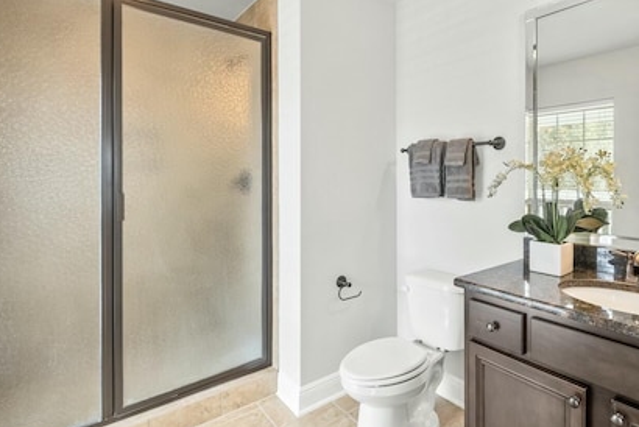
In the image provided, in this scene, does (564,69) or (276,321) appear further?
(276,321)

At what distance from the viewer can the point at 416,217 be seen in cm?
233

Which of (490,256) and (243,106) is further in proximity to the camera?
(243,106)

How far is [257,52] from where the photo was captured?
232 centimetres

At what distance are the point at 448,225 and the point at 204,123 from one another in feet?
4.83

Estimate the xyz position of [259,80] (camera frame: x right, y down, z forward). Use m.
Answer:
(-0.34, -0.82, 2.34)

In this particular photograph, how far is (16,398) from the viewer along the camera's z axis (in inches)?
75.2

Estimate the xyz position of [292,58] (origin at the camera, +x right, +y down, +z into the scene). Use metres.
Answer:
(-0.13, -0.88, 2.12)

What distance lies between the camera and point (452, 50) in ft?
6.58

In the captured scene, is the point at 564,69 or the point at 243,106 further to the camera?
the point at 243,106

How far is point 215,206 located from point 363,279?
97 centimetres

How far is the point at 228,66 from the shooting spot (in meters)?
2.24

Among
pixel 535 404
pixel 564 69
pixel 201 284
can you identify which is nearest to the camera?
pixel 535 404

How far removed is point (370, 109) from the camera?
7.63 feet

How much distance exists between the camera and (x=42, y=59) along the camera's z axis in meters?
1.83

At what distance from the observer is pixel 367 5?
2.26m

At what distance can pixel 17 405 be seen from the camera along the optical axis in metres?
1.92

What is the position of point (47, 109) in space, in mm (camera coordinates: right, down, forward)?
(-1164, -469, 1851)

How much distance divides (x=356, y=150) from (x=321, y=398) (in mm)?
1439

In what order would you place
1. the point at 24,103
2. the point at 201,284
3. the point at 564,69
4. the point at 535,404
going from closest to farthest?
the point at 535,404, the point at 564,69, the point at 24,103, the point at 201,284

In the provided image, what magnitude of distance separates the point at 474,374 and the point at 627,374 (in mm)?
541

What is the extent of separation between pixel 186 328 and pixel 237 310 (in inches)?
10.9

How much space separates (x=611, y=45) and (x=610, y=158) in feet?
1.53
